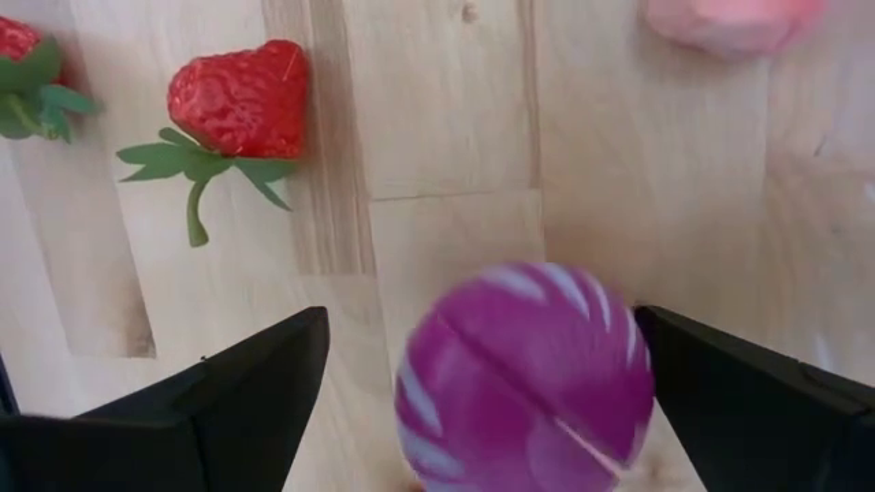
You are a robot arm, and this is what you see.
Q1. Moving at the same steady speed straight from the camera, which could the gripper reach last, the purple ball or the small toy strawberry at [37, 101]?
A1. The small toy strawberry

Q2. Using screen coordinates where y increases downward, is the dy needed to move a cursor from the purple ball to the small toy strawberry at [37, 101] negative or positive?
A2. Negative

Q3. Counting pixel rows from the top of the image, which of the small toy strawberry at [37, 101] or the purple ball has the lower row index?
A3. The small toy strawberry

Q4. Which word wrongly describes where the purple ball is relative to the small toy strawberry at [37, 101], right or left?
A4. Left

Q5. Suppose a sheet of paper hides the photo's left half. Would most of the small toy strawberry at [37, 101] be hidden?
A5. Yes

